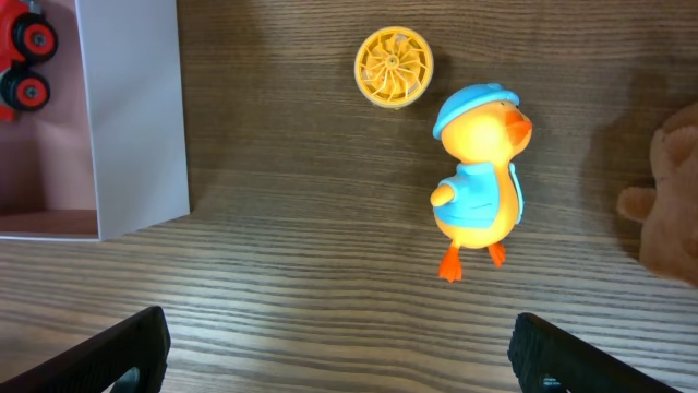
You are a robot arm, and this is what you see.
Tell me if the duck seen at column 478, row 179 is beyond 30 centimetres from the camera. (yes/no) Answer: no
